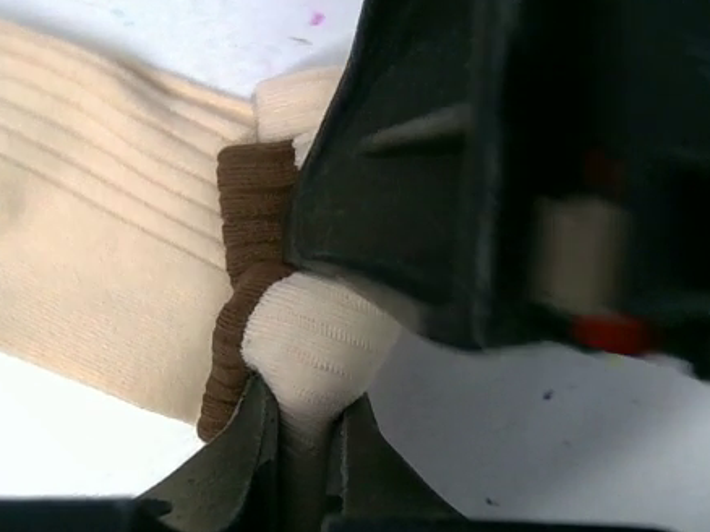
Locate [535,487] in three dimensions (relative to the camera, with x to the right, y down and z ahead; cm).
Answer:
(4.6, 5.7, 15.9)

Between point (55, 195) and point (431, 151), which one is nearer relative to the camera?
point (431, 151)

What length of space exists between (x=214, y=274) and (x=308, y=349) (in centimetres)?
4.6

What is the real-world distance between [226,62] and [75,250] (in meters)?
0.061

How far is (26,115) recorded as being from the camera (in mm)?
159

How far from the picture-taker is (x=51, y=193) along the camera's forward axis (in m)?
0.158

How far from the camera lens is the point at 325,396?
0.121 meters

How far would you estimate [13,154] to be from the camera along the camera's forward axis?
159mm

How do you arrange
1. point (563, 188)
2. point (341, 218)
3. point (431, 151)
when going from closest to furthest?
point (563, 188) < point (431, 151) < point (341, 218)

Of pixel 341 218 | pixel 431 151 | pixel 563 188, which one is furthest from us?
pixel 341 218

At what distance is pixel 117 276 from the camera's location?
15.7 cm

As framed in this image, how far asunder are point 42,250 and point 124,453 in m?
0.056

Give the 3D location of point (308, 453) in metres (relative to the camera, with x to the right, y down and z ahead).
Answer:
(-0.007, 0.029, 0.095)

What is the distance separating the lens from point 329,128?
113mm

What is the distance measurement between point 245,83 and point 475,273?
11.8 centimetres

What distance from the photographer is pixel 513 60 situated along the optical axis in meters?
0.060

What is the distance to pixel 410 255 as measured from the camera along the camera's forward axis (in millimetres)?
89

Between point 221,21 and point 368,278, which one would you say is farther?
point 221,21

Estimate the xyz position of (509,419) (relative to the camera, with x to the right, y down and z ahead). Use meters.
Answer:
(0.039, 0.039, 0.160)

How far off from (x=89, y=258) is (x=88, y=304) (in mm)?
11

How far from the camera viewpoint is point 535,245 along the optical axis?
65 millimetres

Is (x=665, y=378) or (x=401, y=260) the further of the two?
(x=665, y=378)

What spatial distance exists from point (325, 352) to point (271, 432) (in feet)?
0.069
